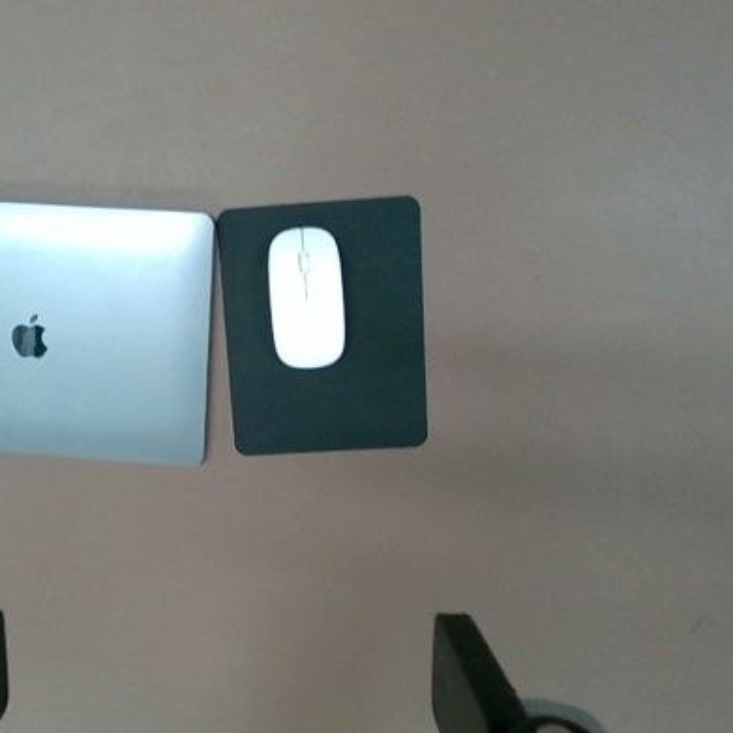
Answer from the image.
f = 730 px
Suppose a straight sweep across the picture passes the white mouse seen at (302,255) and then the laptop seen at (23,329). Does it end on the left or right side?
left
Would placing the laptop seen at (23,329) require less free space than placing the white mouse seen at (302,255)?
no
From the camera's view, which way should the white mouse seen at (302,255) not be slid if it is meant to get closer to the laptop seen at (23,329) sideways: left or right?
right
